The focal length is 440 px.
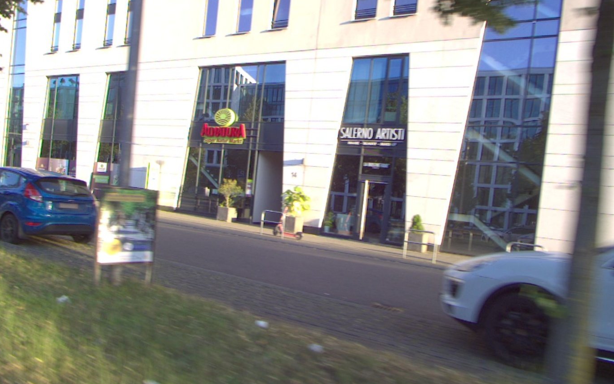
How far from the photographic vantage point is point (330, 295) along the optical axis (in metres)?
7.42

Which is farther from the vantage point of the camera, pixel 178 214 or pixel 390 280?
pixel 178 214

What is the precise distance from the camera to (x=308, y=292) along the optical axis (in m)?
7.48

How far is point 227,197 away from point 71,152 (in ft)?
40.5

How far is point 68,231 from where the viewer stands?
8619mm

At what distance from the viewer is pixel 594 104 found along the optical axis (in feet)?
8.79

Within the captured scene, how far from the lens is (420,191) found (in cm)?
1600

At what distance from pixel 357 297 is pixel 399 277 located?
2778 millimetres

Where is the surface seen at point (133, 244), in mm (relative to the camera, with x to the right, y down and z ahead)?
(-2101, 617, 5294)

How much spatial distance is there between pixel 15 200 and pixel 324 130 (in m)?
11.8

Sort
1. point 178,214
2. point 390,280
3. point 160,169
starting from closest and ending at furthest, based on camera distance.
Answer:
point 390,280
point 178,214
point 160,169

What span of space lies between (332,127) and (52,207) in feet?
37.4

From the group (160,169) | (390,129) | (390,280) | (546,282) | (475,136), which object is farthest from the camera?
(160,169)

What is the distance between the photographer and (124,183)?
17.3 feet

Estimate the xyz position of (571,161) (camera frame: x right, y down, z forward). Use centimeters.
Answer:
(817, -88, 1392)

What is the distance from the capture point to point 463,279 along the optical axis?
4887mm

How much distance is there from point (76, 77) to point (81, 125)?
2.92 m

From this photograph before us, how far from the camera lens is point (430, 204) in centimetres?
1581

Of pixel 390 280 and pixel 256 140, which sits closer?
pixel 390 280

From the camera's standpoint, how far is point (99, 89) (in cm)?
2461

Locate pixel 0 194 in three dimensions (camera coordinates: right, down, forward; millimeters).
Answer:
(-5907, 52, 8454)

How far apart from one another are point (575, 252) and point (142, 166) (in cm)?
2247

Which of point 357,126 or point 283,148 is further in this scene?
point 283,148
